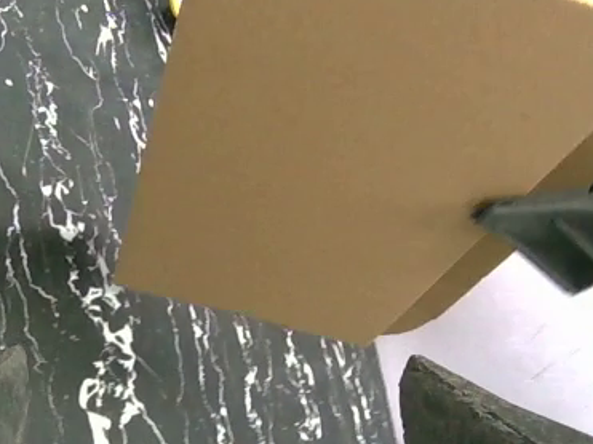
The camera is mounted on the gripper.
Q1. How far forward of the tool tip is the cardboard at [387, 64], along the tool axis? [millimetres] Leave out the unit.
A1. 148

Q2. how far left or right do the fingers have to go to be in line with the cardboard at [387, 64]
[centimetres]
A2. 6.8 right

